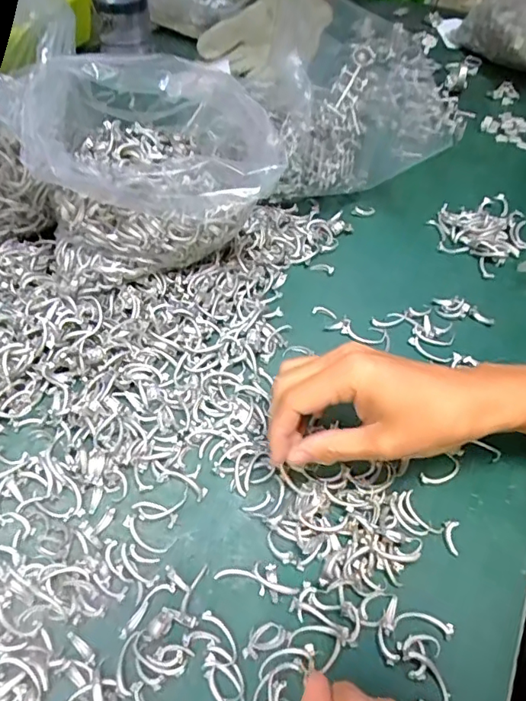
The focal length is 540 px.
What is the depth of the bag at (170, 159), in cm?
39.7
